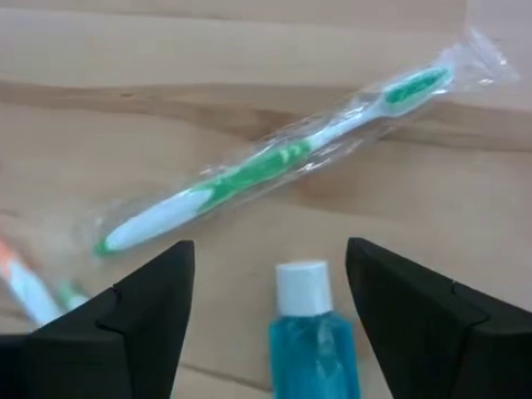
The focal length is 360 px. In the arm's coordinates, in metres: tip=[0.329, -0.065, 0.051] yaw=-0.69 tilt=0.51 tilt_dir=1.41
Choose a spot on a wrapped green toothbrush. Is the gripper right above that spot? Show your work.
Wrapped green toothbrush: at (273, 167)
Where the gripper would land: (301, 246)
Error right in the picture ≈ -0.011 m
Error up in the picture ≈ 0.036 m
Picture right, in the arm's axes = (cos(yaw), sin(yaw)) = (cos(-0.69), sin(-0.69)) = (0.771, -0.637)
Picture up, in the arm's axes = (-sin(yaw), cos(yaw)) = (0.637, 0.771)
Move = error right × picture right + error up × picture up = -0.011 × (0.771, -0.637) + 0.036 × (0.637, 0.771) = (0.014, 0.035) m
Target = tip + move = (0.329, -0.065) + (0.014, 0.035) = (0.343, -0.030) m
Distance to move = √(0.014² + 0.035²) = 0.038 m
Lined up (within 0.02 m)? 0.038 ≥ 0.02, so no
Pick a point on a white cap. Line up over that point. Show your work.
White cap: at (304, 290)
Where the gripper would land: (301, 246)
Error right in the picture ≈ 0.003 m
Error up in the picture ≈ -0.018 m
Picture right, in the arm's axes = (cos(yaw), sin(yaw)) = (cos(-0.69), sin(-0.69)) = (0.771, -0.637)
Picture up, in the arm's axes = (-sin(yaw), cos(yaw)) = (0.637, 0.771)
Move = error right × picture right + error up × picture up = 0.003 × (0.771, -0.637) + (-0.018) × (0.637, 0.771) = (-0.009, -0.016) m
Target = tip + move = (0.329, -0.065) + (-0.009, -0.016) = (0.320, -0.081) m
Distance to move = √((-0.009)² + (-0.016)²) = 0.018 m
Lined up already (within 0.02 m)? 0.018 < 0.02, so yes
